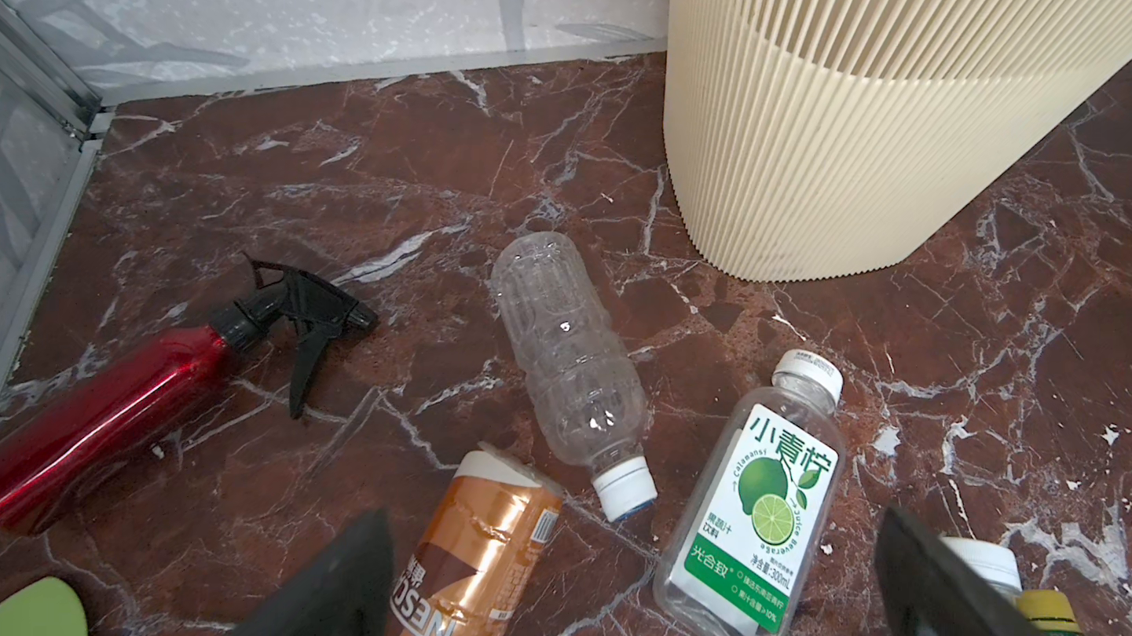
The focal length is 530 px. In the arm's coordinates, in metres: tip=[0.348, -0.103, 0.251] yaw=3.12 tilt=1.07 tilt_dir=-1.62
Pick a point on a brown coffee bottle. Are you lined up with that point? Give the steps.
Brown coffee bottle: at (470, 586)
Going straight down, the gripper lands at: (606, 603)
Offset right in the image ≈ -0.063 m
Offset up in the image ≈ 0.005 m
Image right, in the arm's axes = (cos(yaw), sin(yaw)) = (cos(3.12), sin(3.12)) = (-1.000, 0.022)
Image up, in the arm's axes = (-sin(yaw), cos(yaw)) = (-0.022, -1.000)
Move = offset right × image right + offset up × image up = -0.063 × (-1.000, 0.022) + 0.005 × (-0.022, -1.000) = (0.063, -0.006) m
New position = tip + move = (0.348, -0.103) + (0.063, -0.006) = (0.411, -0.109) m
Distance to move = √(0.063² + (-0.006)²) = 0.063 m
Lined up (within 0.02 m)? 0.063 ≥ 0.02, so no
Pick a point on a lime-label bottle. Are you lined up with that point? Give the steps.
Lime-label bottle: at (764, 514)
Going straight down, the gripper lands at: (606, 603)
Offset right in the image ≈ 0.083 m
Offset up in the image ≈ 0.036 m
Image right, in the arm's axes = (cos(yaw), sin(yaw)) = (cos(3.12), sin(3.12)) = (-1.000, 0.022)
Image up, in the arm's axes = (-sin(yaw), cos(yaw)) = (-0.022, -1.000)
Move = offset right × image right + offset up × image up = 0.083 × (-1.000, 0.022) + 0.036 × (-0.022, -1.000) = (-0.084, -0.034) m
New position = tip + move = (0.348, -0.103) + (-0.084, -0.034) = (0.264, -0.137) m
Distance to move = √((-0.084)² + (-0.034)²) = 0.091 m
Lined up (within 0.02 m)? 0.091 ≥ 0.02, so no
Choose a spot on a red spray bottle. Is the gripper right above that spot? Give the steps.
Red spray bottle: at (104, 425)
Going straight down, the gripper lands at: (606, 603)
Offset right in the image ≈ -0.274 m
Offset up in the image ≈ 0.076 m
Image right, in the arm's axes = (cos(yaw), sin(yaw)) = (cos(3.12), sin(3.12)) = (-1.000, 0.022)
Image up, in the arm's axes = (-sin(yaw), cos(yaw)) = (-0.022, -1.000)
Move = offset right × image right + offset up × image up = -0.274 × (-1.000, 0.022) + 0.076 × (-0.022, -1.000) = (0.272, -0.082) m
New position = tip + move = (0.348, -0.103) + (0.272, -0.082) = (0.620, -0.185) m
Distance to move = √(0.272² + (-0.082)²) = 0.284 m
Lined up (within 0.02 m)? 0.284 ≥ 0.02, so no
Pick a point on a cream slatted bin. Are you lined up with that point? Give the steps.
Cream slatted bin: at (903, 96)
Going straight down, the gripper lands at: (606, 603)
Offset right in the image ≈ 0.125 m
Offset up in the image ≈ 0.170 m
Image right, in the arm's axes = (cos(yaw), sin(yaw)) = (cos(3.12), sin(3.12)) = (-1.000, 0.022)
Image up, in the arm's axes = (-sin(yaw), cos(yaw)) = (-0.022, -1.000)
Move = offset right × image right + offset up × image up = 0.125 × (-1.000, 0.022) + 0.170 × (-0.022, -1.000) = (-0.129, -0.167) m
New position = tip + move = (0.348, -0.103) + (-0.129, -0.167) = (0.219, -0.270) m
Distance to move = √((-0.129)² + (-0.167)²) = 0.211 m
Lined up (within 0.02 m)? 0.211 ≥ 0.02, so no
